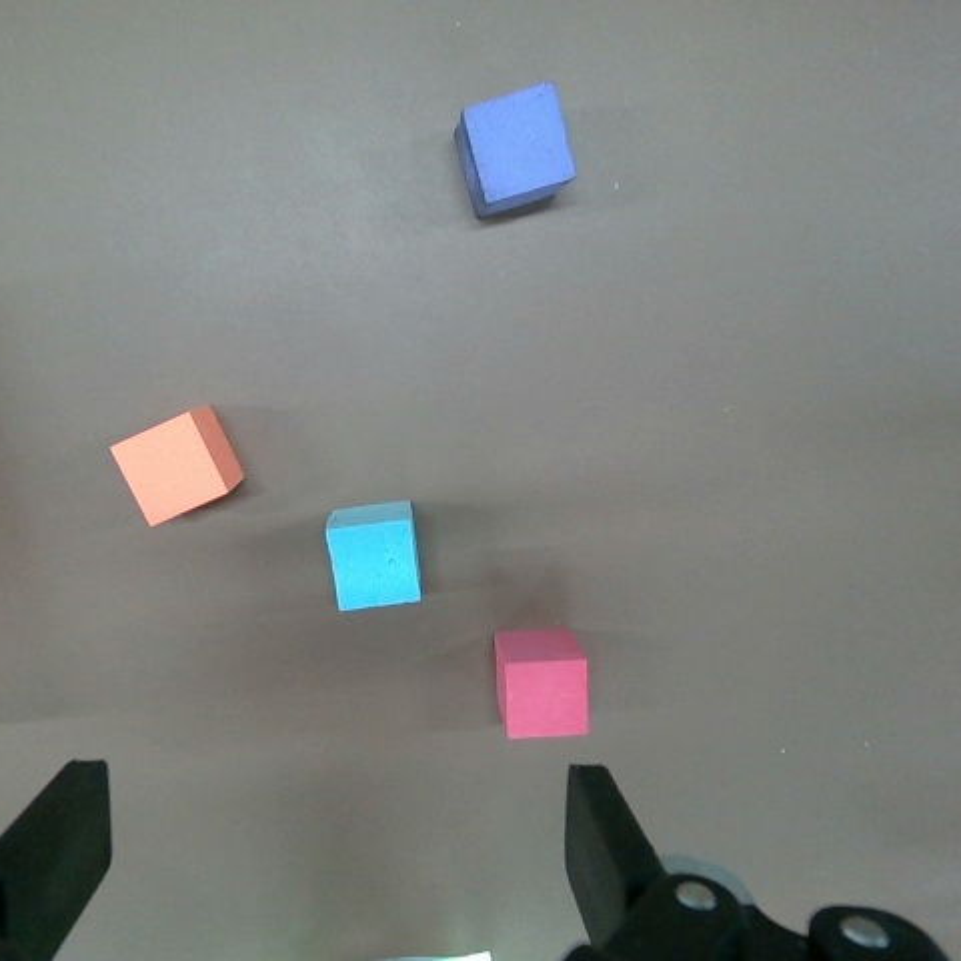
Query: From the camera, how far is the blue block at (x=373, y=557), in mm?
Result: 524 mm from the camera.
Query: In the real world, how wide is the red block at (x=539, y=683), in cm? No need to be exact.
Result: About 6 cm, judging by the image.
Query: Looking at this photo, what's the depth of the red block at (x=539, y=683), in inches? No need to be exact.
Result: It's roughly 22 in from the lens.
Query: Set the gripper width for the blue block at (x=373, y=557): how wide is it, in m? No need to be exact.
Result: 0.06 m or so.
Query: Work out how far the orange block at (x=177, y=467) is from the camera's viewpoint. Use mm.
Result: The depth is 516 mm.
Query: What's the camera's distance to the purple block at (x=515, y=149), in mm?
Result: I'd say 480 mm.
